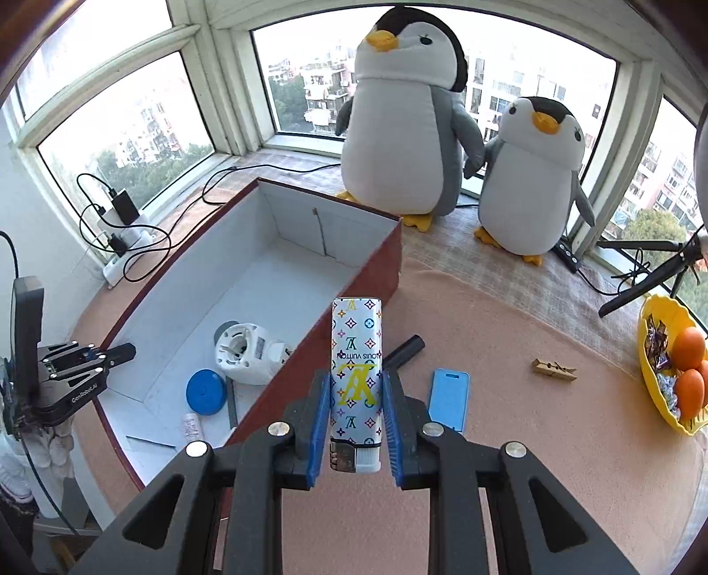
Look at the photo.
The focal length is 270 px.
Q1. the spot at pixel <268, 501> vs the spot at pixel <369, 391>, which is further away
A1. spot at pixel <369, 391>

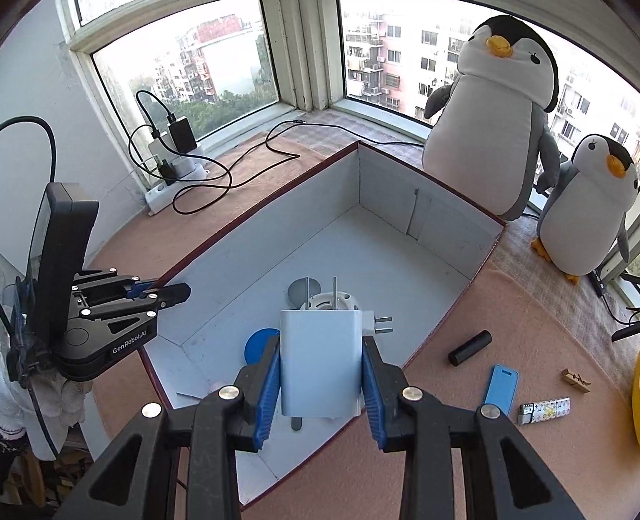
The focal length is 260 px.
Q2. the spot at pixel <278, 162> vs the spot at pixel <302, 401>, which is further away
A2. spot at pixel <278, 162>

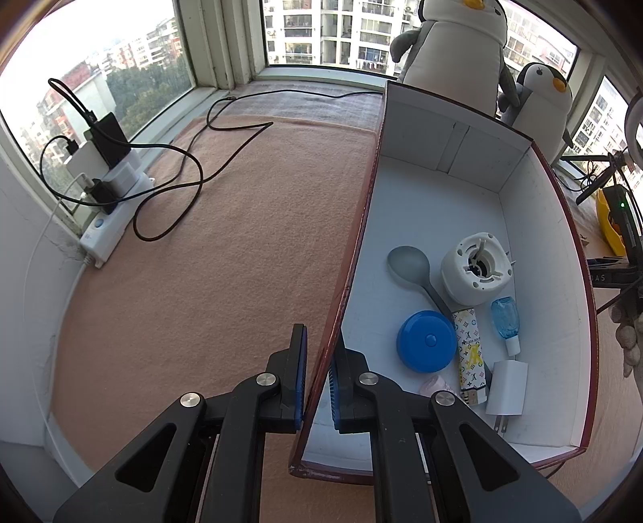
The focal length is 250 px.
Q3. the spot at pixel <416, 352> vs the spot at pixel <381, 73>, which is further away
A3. spot at pixel <381, 73>

